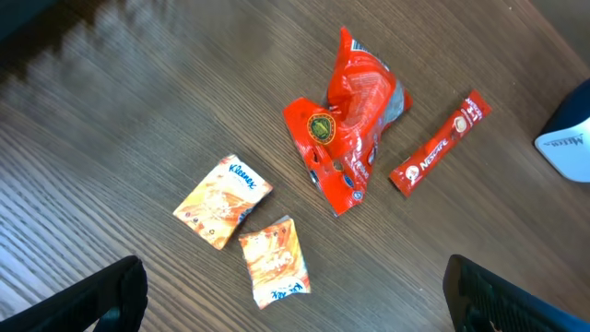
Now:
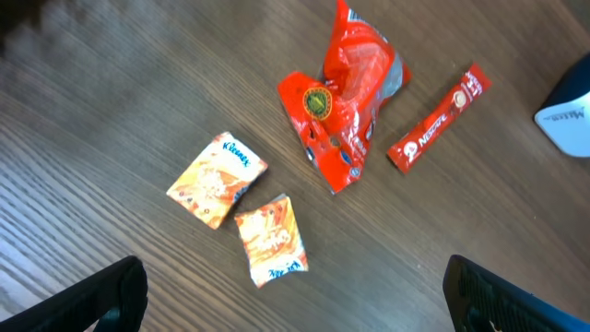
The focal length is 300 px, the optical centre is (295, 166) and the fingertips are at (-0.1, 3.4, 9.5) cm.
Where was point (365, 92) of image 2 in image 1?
[367, 119]
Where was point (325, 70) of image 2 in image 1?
[329, 96]
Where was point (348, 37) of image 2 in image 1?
[351, 66]
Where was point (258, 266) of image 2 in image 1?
[261, 287]
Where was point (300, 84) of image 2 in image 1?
[305, 109]
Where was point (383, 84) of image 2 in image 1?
[384, 111]
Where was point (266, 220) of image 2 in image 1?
[270, 242]
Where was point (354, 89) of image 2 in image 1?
[357, 115]
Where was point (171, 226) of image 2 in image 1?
[176, 246]
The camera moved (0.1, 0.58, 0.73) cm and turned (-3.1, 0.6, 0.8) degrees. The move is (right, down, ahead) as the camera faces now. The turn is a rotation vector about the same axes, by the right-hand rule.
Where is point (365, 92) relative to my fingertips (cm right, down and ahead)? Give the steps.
In image 1: (367, 119)
Lens distortion: small
With the camera's turn undone = (367, 119) rotated by (3.1, -0.6, -0.8) degrees = (364, 101)
Parallax in y = 101 - 92 = 9 px, too small to triangulate
Depth ~ 23.9 cm
Right of the camera = (x - centre x) * depth / focal length = (365 - 295) * 23.9 / 300 = 5.6 cm
Down from the camera = (y - centre y) * depth / focal length = (92 - 166) * 23.9 / 300 = -5.9 cm
Offset = (right, down, depth) - fingertips = (5.6, -5.9, 23.9) - (-0.1, 3.4, 9.5) = (5.7, -9.3, 14.4) cm
Would closing now pinch that exact spot? no
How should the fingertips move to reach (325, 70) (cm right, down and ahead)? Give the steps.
In image 1: (329, 96)
Lens distortion: small
With the camera's turn undone = (329, 96) rotated by (3.1, -0.6, -0.8) degrees = (325, 78)
Parallax in y = 78 - 70 = 8 px, too small to triangulate
Depth ~ 28.0 cm
Right of the camera = (x - centre x) * depth / focal length = (325 - 295) * 28.0 / 300 = 2.8 cm
Down from the camera = (y - centre y) * depth / focal length = (70 - 166) * 28.0 / 300 = -9.0 cm
Offset = (right, down, depth) - fingertips = (2.8, -9.0, 28.0) - (-0.1, 3.4, 9.5) = (2.9, -12.4, 18.5) cm
Would closing now pinch that exact spot? no
